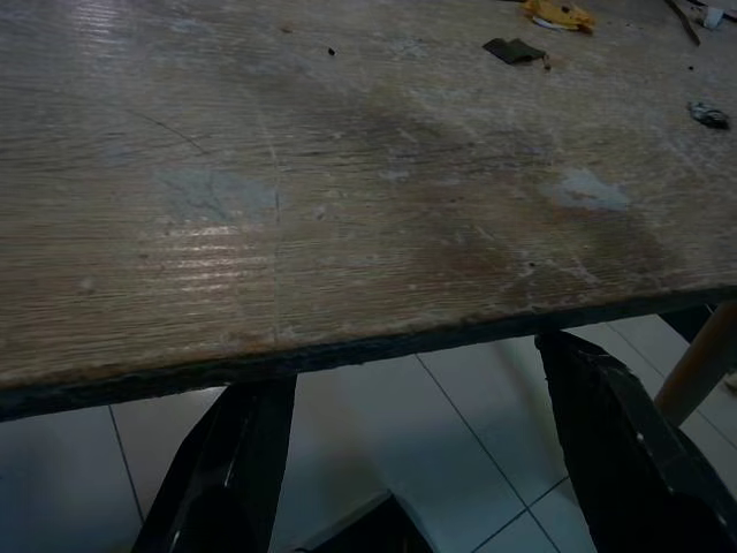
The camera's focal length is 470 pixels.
What distance separates pixel (669, 244) from the camera? Use a full sentence.

Seen from the camera, pixel (669, 244) lies at a depth of 154 millimeters.

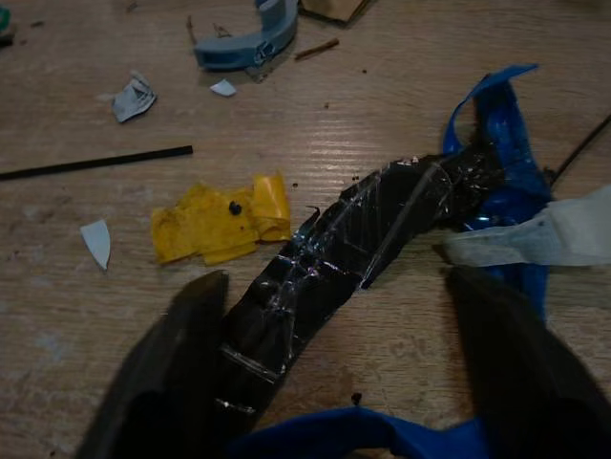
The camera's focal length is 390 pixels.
What distance separates pixel (206, 327) from the camera? Use a full sentence.

Seen from the camera, pixel (206, 327) lies at a depth of 86 millimeters.

